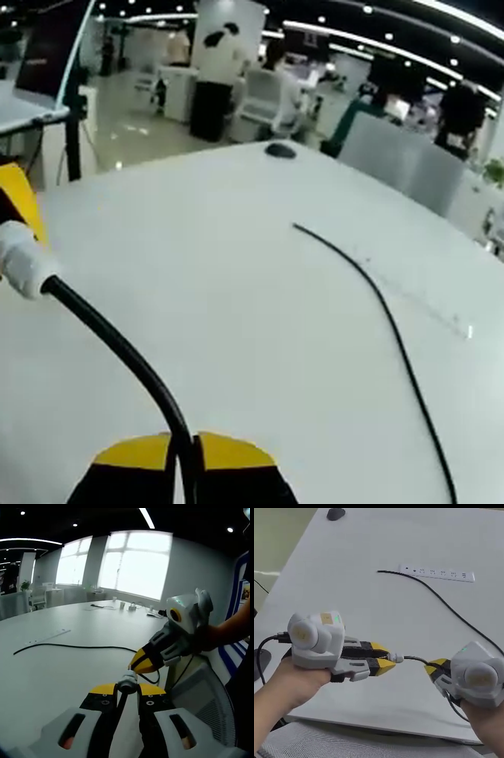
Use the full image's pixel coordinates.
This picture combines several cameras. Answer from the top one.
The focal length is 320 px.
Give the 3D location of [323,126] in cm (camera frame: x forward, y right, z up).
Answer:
(493.5, 125.2, 204.5)

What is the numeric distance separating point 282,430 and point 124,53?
5.96m

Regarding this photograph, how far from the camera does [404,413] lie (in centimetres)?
30.3

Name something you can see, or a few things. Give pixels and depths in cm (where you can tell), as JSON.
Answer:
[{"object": "gland", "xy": [25, 267], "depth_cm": 8.6}, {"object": "cable", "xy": [130, 354]}]

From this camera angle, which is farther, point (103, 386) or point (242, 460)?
point (103, 386)

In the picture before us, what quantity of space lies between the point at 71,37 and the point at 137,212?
0.36 meters

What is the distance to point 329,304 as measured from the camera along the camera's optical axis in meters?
0.42

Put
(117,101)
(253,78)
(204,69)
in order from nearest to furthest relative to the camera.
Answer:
(253,78) < (204,69) < (117,101)

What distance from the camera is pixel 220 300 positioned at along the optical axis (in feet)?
1.24

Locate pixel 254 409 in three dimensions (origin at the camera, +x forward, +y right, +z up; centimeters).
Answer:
(27.1, 0.8, -14.2)

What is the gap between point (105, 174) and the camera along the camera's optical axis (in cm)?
59.7

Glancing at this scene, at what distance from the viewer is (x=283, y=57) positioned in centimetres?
319.4

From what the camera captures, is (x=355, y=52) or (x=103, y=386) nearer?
(x=103, y=386)

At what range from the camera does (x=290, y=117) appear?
294.3 cm

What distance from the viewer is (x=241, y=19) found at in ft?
14.87

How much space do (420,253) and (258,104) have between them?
2582mm

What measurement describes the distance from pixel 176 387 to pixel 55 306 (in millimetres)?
164

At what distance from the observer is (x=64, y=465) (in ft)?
0.57
